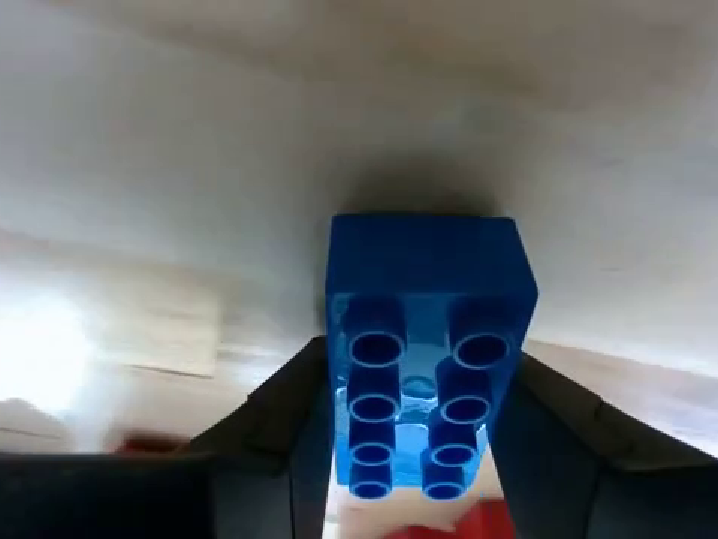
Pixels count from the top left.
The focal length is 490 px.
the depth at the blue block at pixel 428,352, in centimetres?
Approximately 7.6 centimetres.

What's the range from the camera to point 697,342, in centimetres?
Approximately 12.4 centimetres.

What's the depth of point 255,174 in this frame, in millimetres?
Approximately 86 millimetres.

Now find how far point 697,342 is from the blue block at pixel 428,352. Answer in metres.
Approximately 0.091 metres.

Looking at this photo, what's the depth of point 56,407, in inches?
Approximately 5.6 inches.

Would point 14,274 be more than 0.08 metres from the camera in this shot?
Yes.

